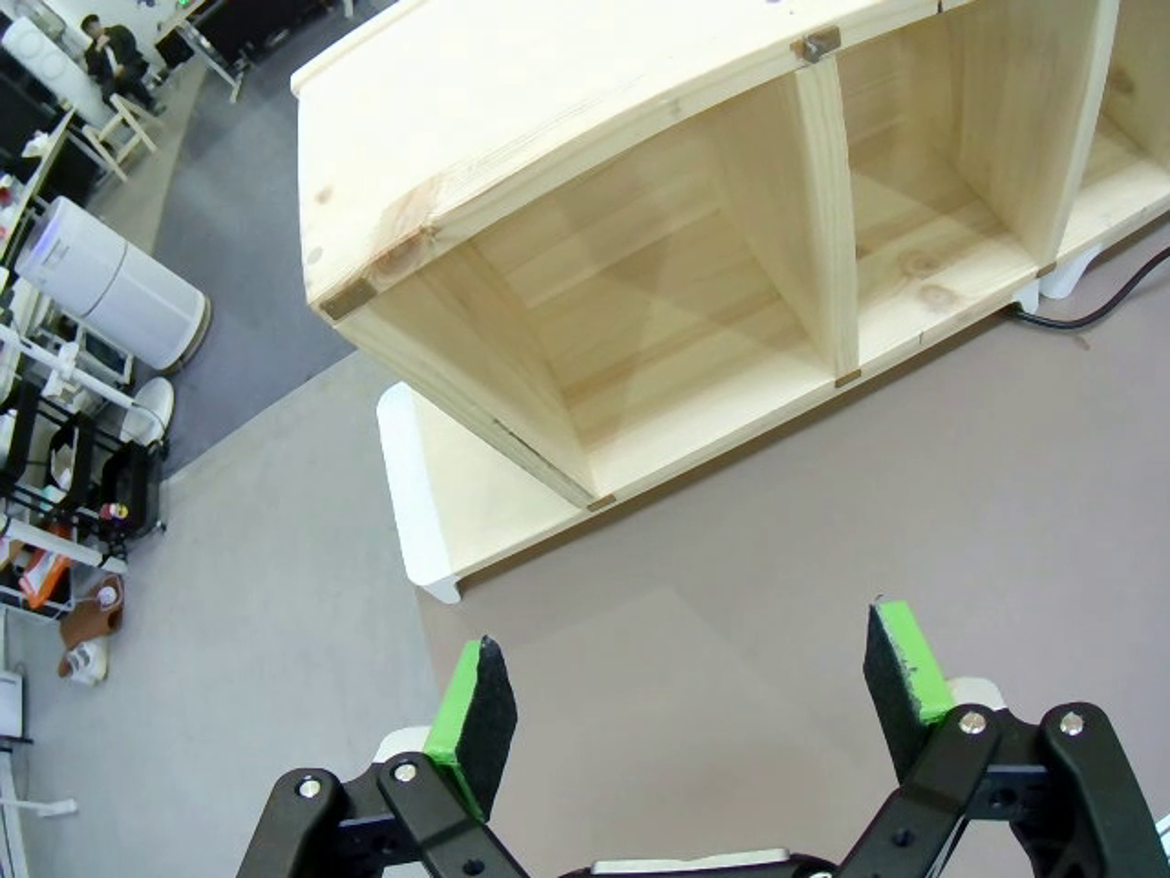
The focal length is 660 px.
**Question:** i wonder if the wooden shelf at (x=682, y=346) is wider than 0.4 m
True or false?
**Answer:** false

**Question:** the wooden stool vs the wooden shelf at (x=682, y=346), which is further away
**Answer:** the wooden stool

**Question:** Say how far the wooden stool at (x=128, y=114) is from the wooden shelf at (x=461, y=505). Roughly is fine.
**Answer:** approximately 4.77 m

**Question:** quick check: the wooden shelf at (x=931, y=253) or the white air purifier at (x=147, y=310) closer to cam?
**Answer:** the wooden shelf

